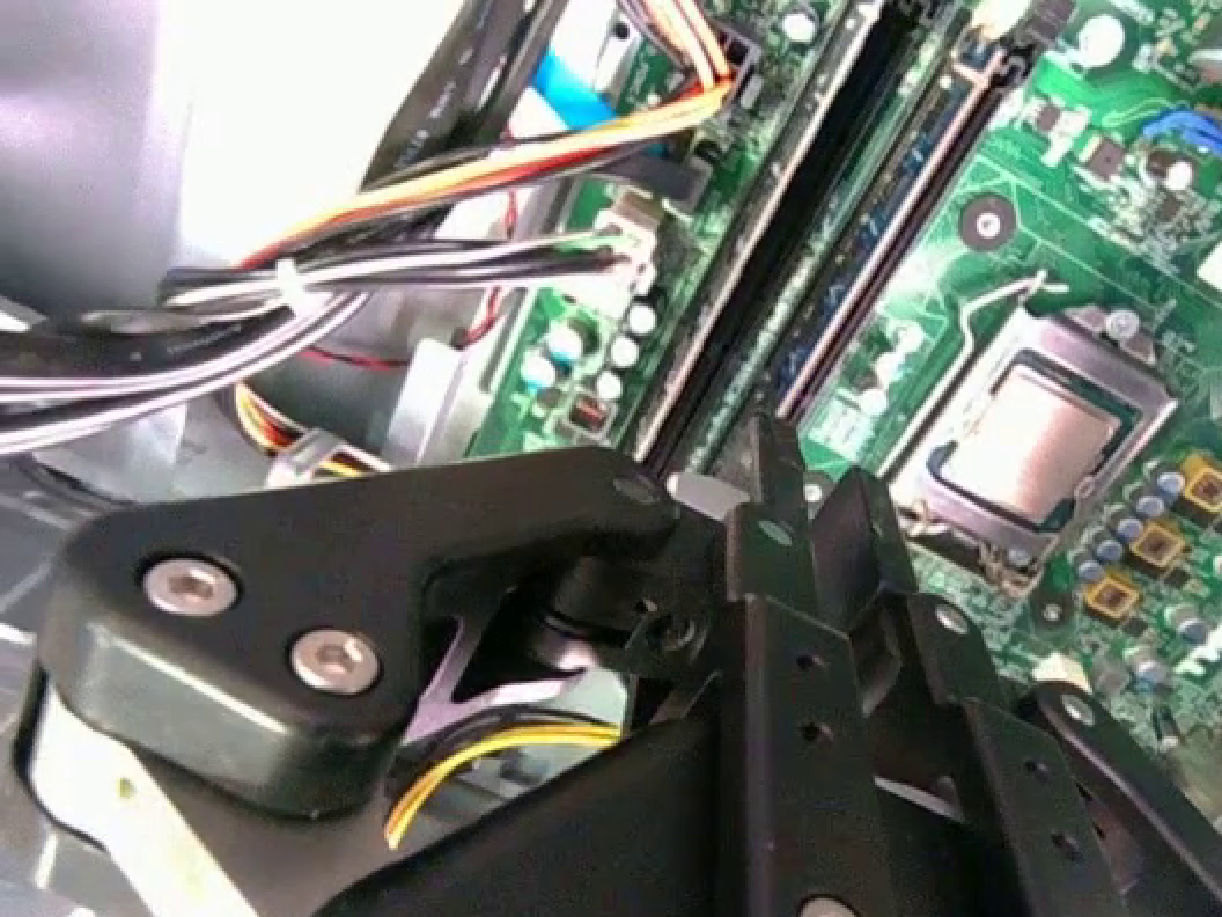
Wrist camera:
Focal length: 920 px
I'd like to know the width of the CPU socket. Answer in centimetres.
5.8
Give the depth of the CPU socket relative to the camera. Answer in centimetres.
21.7
